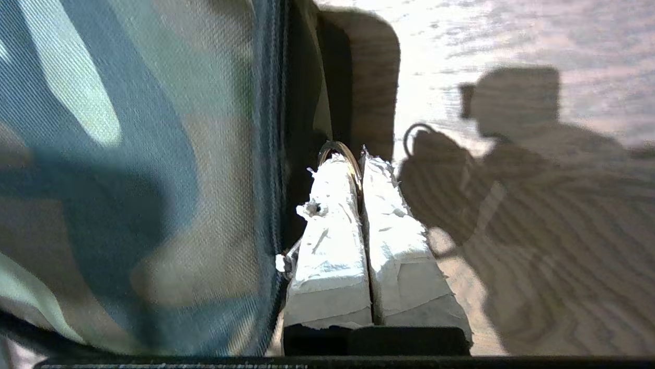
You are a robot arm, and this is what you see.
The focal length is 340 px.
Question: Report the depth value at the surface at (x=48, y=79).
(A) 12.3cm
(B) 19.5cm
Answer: (A)

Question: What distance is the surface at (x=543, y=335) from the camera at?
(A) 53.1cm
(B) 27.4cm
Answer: (B)

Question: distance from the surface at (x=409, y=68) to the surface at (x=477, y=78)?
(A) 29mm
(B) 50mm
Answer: (B)

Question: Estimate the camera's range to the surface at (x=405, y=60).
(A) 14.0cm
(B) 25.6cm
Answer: (B)

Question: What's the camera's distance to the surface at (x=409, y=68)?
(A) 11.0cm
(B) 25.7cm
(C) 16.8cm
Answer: (B)

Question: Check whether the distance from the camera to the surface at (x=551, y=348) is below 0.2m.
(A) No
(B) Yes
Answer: (A)

